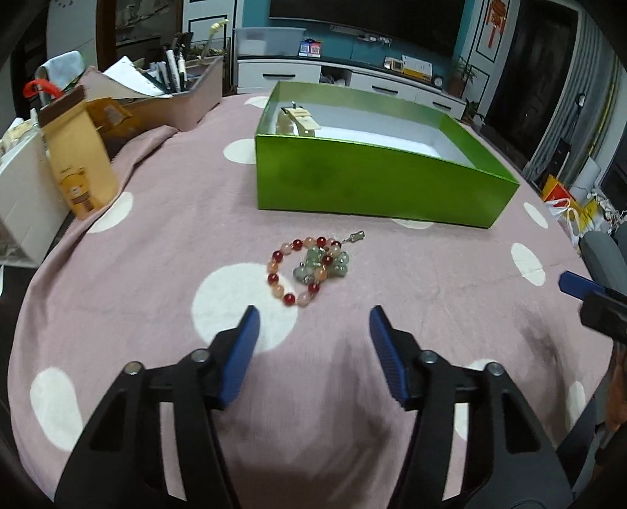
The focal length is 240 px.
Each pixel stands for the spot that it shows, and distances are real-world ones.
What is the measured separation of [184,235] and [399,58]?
234.2 cm

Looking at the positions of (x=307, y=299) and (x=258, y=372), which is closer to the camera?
(x=258, y=372)

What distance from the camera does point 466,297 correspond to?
176 mm

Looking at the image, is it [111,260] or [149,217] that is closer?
[111,260]

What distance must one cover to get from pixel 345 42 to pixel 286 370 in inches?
88.28

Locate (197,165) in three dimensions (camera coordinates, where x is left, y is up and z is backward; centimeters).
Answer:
(13.5, 9.6, -24.6)

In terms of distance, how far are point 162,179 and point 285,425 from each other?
0.262 meters

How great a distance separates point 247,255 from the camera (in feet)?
0.584

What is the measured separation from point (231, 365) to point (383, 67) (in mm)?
2232

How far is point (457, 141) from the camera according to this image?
0.291m

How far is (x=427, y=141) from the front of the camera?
0.357 meters

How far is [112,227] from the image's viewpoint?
0.174 m

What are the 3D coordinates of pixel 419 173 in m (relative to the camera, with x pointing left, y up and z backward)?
(-0.090, 0.063, -0.183)

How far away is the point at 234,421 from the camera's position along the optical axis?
0.342 ft

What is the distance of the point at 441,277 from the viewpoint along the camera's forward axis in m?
0.187

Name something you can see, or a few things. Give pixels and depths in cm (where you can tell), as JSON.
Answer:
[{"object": "beaded bracelet", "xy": [304, 270]}, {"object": "bench", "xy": [157, 251], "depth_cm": 16.8}, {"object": "green box", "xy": [368, 184], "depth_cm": 19.2}]

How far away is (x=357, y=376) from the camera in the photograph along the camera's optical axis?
0.429ft

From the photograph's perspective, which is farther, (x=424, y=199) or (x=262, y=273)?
(x=424, y=199)
